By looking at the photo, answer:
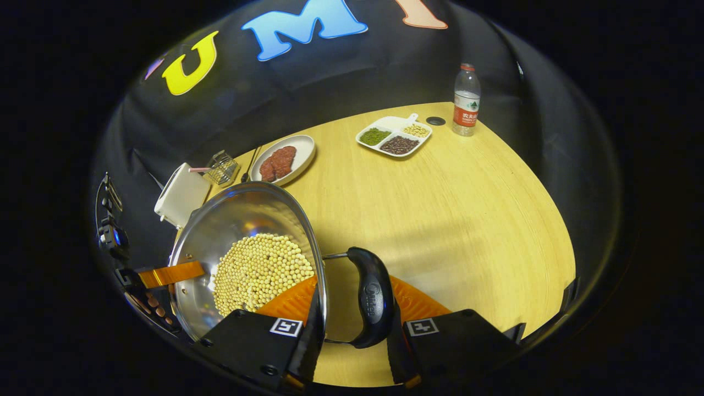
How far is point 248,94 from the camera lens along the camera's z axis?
1.359 ft

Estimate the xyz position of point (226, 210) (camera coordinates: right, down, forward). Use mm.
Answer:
(-180, 14, 204)

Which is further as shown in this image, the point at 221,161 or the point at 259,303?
the point at 221,161

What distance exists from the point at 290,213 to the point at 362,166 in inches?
9.31

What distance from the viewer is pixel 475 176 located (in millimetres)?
278

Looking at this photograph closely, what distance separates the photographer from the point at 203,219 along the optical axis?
19.1 cm

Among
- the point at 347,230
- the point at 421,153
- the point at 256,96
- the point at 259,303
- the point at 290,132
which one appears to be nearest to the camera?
the point at 259,303

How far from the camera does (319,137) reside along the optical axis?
1.666 feet

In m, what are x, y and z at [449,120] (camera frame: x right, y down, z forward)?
(0.279, -0.270, 0.407)

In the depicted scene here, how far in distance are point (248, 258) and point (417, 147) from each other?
38.5 cm

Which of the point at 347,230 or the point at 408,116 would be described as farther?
the point at 408,116

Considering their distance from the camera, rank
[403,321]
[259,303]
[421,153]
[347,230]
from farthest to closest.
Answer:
1. [421,153]
2. [347,230]
3. [259,303]
4. [403,321]

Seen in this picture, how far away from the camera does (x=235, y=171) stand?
1.660 ft

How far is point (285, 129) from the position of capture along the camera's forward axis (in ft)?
1.864

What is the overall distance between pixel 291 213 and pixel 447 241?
0.216m

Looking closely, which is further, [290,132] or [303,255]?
[290,132]

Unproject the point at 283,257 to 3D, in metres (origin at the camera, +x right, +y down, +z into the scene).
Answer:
(-0.085, 0.076, 0.193)

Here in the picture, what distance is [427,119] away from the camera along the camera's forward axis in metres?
0.432

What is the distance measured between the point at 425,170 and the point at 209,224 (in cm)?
39.5

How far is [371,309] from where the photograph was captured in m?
0.085

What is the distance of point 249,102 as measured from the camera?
44.3 cm

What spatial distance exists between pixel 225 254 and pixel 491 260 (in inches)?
15.75

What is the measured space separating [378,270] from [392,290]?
1.8 centimetres
